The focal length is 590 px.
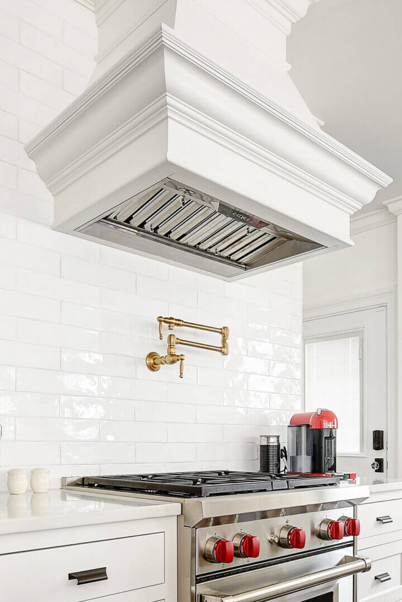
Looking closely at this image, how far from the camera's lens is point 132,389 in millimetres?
2152

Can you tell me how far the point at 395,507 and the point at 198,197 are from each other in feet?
4.46

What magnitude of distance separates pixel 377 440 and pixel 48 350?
3023 millimetres

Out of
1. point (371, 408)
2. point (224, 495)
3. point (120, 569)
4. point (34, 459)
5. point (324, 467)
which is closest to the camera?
point (120, 569)

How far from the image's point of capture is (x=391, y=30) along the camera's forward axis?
2.68 m

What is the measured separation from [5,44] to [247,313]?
4.40ft

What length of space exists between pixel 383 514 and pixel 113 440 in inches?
41.0

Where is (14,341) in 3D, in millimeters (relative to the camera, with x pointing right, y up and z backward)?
(-585, -138, -1862)

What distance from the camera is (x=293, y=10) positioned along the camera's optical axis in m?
2.45

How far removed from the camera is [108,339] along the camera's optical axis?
2.12 meters

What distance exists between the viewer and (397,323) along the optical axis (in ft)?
13.8

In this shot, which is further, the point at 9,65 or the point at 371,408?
the point at 371,408

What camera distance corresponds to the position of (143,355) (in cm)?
221

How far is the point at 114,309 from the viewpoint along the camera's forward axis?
2.16 metres

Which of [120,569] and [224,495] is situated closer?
[120,569]

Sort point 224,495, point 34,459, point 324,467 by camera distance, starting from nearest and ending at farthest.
point 224,495
point 34,459
point 324,467

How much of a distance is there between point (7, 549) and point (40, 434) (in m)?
0.81

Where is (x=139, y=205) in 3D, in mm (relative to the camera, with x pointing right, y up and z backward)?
(-190, 275, -1915)

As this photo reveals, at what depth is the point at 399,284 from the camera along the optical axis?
4223 mm

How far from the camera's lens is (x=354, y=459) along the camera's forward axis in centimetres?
437

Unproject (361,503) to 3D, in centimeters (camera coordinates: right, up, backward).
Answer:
(57, -71, -194)

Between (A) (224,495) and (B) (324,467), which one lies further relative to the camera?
(B) (324,467)

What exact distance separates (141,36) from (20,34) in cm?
40
